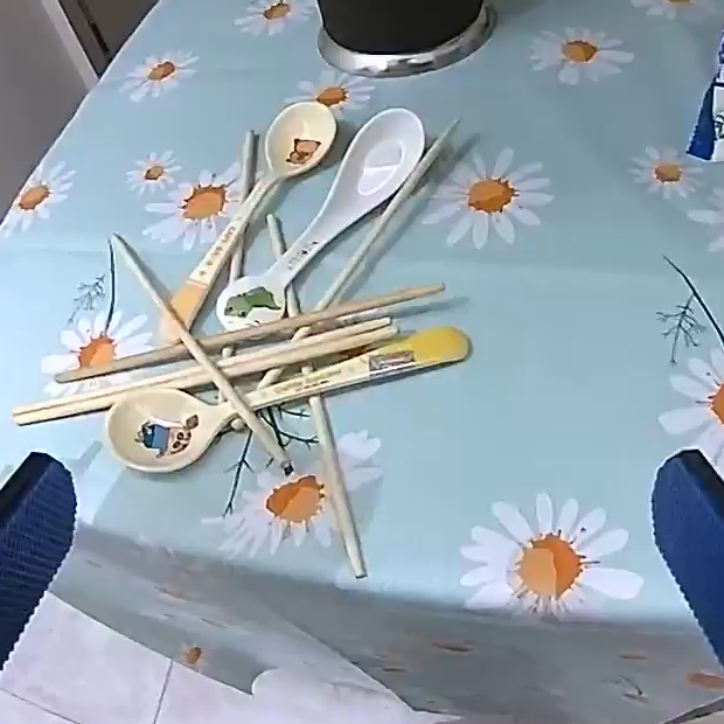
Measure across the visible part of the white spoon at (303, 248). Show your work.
True size ~ 13.8 cm
Edge pixels: (236, 329), (416, 115)
Size in the image = sqrt((416 - 236)**2 + (329 - 115)**2) = 280 px
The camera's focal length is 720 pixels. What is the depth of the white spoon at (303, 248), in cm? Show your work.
Distance = focal length * true size / size in the image = 720 * 13.8 / 280 = 35.5 cm
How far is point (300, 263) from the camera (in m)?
0.337
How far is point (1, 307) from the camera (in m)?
0.374
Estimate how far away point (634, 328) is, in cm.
28.2
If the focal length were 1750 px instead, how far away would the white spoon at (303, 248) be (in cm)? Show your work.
Distance = focal length * true size / size in the image = 1750 * 13.8 / 280 = 86.2 cm
